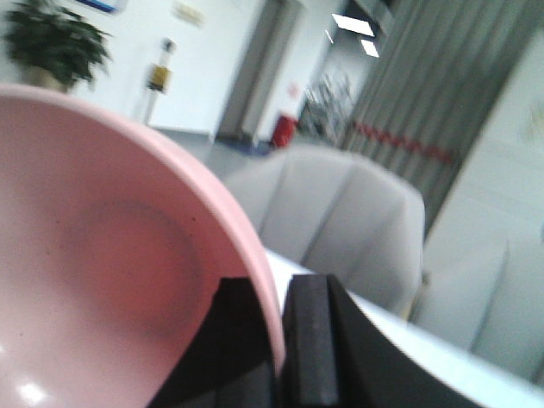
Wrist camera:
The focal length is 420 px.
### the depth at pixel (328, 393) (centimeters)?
roughly 7.8 cm

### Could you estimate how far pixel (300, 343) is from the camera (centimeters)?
roughly 8.8 cm

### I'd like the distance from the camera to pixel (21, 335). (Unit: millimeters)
roughly 148 mm

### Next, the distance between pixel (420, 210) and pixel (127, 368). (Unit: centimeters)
roughly 85.3 cm

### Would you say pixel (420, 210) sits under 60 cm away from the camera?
no

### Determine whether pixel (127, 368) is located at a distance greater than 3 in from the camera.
yes

